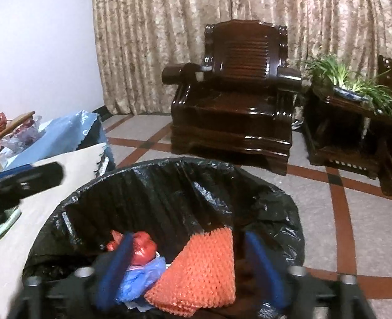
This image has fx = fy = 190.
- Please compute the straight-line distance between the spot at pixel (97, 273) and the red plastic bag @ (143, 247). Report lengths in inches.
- 9.0 inches
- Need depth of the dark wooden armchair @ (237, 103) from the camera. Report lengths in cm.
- 122.6 centimetres
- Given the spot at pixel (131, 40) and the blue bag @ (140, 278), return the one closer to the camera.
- the blue bag @ (140, 278)
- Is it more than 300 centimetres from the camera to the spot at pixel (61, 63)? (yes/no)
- no
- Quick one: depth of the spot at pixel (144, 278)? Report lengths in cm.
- 23.3 centimetres
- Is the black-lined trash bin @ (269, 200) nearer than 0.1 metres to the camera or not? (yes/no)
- no
